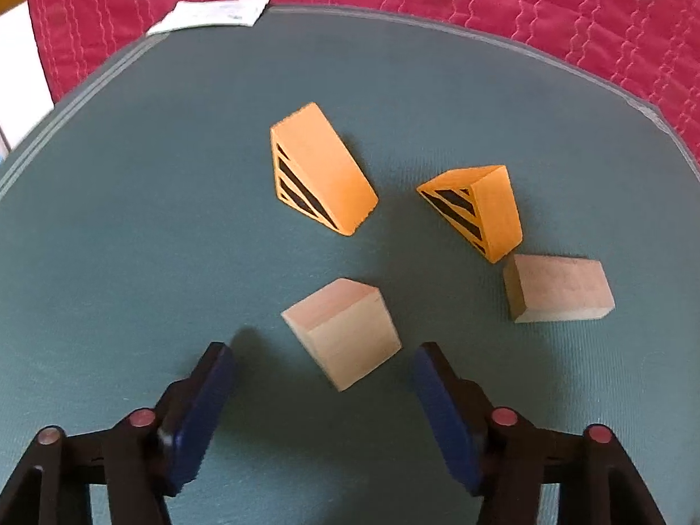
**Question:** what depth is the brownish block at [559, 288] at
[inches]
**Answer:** ~5.2 inches

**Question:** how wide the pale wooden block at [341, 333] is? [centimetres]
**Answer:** ~3.1 centimetres

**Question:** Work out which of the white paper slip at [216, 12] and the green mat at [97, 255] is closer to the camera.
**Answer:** the green mat

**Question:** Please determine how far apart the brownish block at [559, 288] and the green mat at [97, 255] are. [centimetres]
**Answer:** ~22.2 centimetres

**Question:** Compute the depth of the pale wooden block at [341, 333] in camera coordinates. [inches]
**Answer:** ~4.5 inches

